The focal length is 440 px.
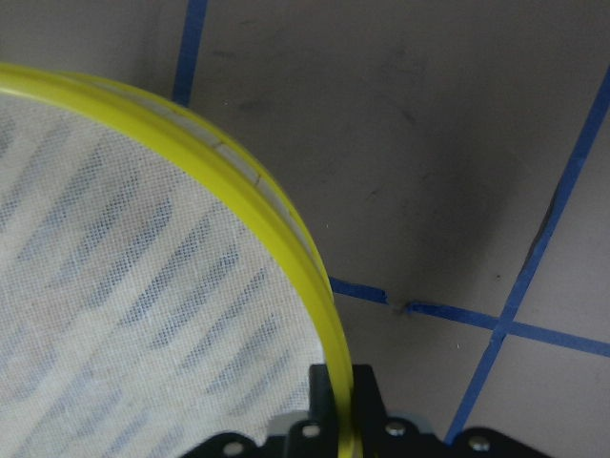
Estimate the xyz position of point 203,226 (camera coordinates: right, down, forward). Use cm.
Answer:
(-3.7, 0.0, 15.1)

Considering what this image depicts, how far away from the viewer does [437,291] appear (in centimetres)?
29.2

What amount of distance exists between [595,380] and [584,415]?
31mm

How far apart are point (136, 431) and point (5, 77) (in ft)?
0.441

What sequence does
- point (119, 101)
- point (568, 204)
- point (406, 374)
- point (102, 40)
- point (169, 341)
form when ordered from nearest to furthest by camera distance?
1. point (119, 101)
2. point (169, 341)
3. point (102, 40)
4. point (568, 204)
5. point (406, 374)

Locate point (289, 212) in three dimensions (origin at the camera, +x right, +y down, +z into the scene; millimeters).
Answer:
(-7, -4, 140)

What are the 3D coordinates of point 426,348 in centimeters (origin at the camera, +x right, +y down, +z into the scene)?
(8.0, 8.5, 30.5)

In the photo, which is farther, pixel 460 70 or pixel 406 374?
pixel 406 374

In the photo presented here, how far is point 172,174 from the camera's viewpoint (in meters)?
0.145

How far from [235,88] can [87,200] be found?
129 millimetres

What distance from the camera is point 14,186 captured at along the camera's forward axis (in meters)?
0.145

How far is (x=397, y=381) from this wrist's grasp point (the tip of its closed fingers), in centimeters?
16.9

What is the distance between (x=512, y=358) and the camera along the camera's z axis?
309 mm

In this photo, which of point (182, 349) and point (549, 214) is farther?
point (549, 214)

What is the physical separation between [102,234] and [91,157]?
2.6 cm

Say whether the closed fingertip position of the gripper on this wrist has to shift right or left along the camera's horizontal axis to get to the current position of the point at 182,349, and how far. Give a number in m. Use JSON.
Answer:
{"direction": "left", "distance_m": 0.058}

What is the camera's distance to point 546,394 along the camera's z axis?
0.319 meters

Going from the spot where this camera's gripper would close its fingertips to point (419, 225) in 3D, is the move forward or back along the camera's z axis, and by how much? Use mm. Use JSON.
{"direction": "forward", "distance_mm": 118}

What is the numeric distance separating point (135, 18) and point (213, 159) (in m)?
0.172

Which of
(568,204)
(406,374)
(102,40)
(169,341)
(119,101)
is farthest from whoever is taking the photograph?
(406,374)

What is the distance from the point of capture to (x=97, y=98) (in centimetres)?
10.7

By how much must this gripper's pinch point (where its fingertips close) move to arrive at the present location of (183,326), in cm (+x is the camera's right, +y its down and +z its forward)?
(-5.7, -2.3, 0.2)

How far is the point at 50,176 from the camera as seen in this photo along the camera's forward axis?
0.144 m

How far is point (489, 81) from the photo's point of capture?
9.92 inches

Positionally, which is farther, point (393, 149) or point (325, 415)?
point (393, 149)

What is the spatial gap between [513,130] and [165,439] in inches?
9.55

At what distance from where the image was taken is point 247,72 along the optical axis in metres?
0.248
